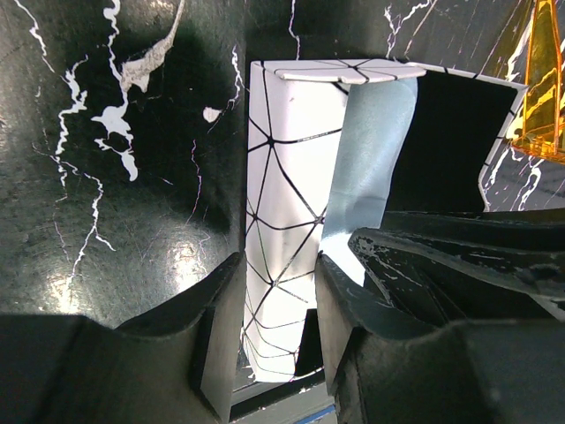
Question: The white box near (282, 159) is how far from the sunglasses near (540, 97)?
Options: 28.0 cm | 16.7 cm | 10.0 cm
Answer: 16.7 cm

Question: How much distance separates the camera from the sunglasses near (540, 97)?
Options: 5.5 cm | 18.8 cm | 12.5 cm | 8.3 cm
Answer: 18.8 cm

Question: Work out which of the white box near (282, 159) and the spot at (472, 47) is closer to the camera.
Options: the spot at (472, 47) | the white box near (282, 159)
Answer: the white box near (282, 159)

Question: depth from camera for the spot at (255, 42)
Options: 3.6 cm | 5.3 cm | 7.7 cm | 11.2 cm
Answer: 11.2 cm

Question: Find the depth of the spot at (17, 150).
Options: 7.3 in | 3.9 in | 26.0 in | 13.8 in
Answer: 3.9 in

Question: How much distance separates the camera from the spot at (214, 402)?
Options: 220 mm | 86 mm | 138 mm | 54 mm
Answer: 86 mm

